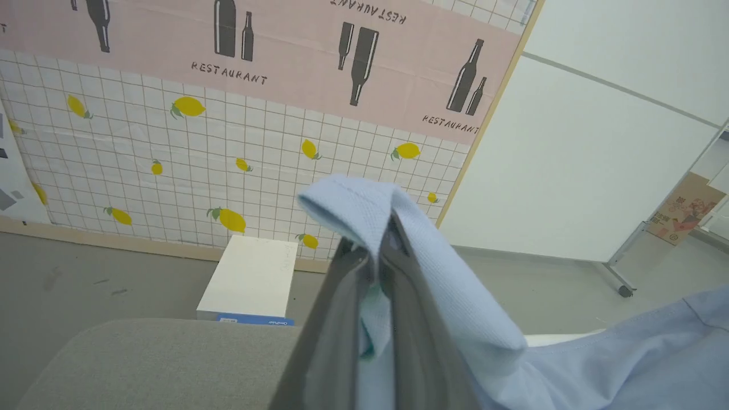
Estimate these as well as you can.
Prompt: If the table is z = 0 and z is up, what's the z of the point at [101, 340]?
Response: 0.0 cm.

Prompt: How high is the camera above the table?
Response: 45.5 cm.

